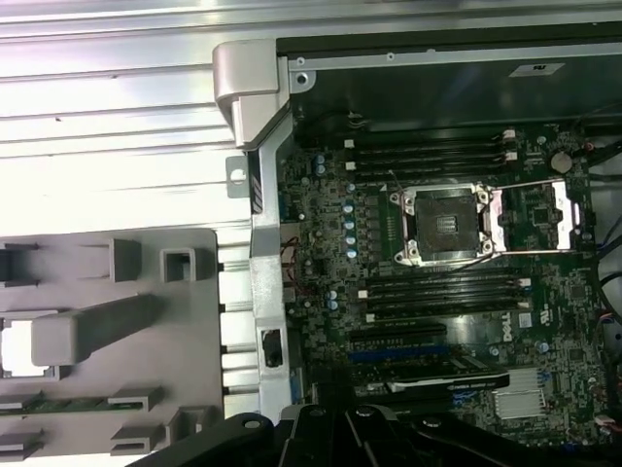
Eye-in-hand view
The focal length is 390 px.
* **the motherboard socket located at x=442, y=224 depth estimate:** 14.0 in
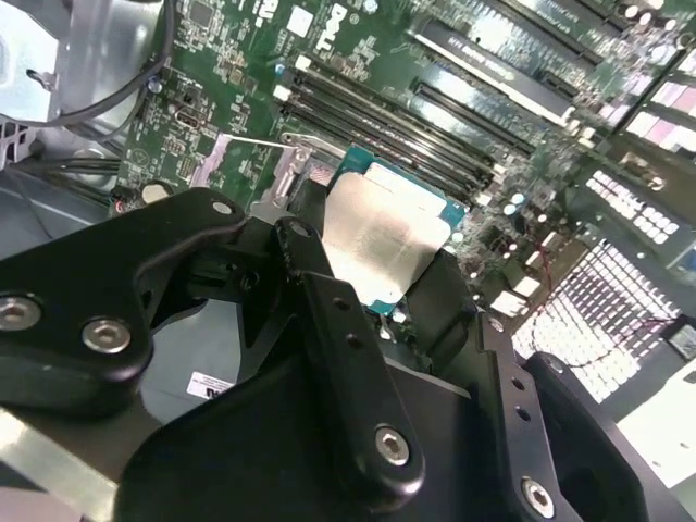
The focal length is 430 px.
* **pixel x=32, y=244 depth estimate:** 10.7 in
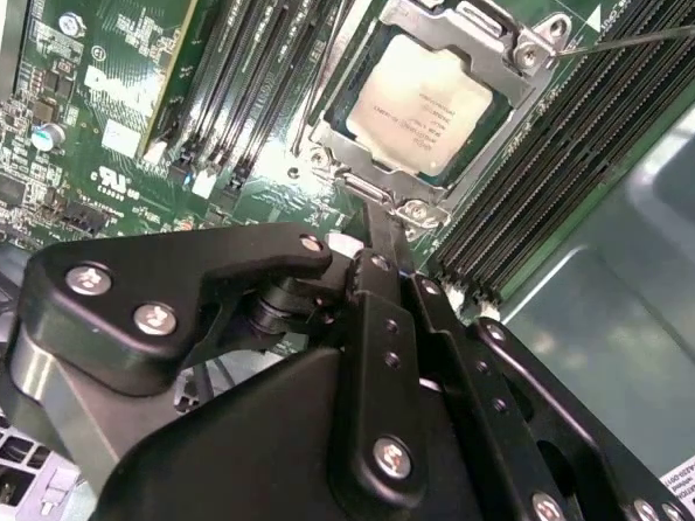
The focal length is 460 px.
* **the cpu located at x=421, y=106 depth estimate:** 6.6 in
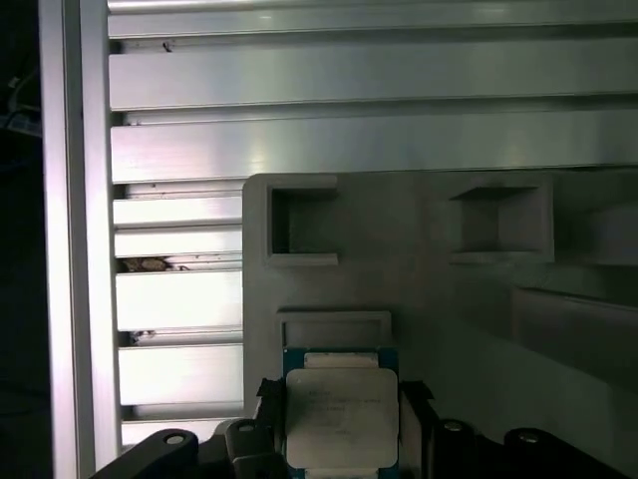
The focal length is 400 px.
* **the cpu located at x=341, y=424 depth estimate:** 5.7 in
